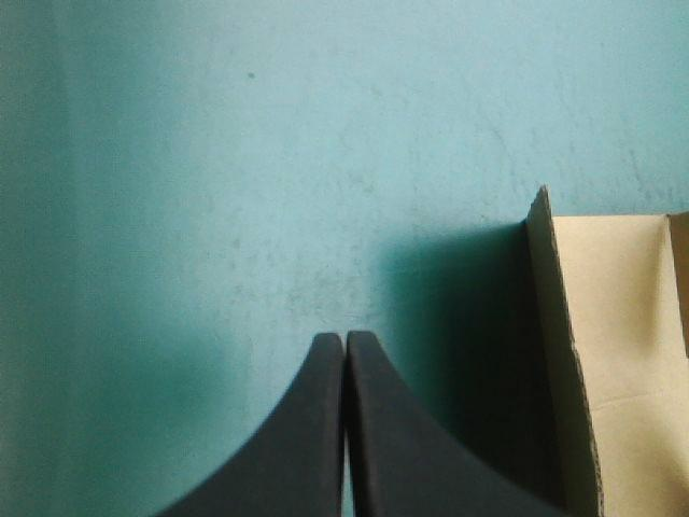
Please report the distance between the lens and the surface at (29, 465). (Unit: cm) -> 20.4 cm
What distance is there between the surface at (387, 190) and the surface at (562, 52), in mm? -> 160 mm
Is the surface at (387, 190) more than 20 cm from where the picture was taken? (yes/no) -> Yes
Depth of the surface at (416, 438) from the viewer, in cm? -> 7.6 cm
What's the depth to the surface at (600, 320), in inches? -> 12.1 in
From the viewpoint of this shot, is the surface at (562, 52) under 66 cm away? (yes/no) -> Yes
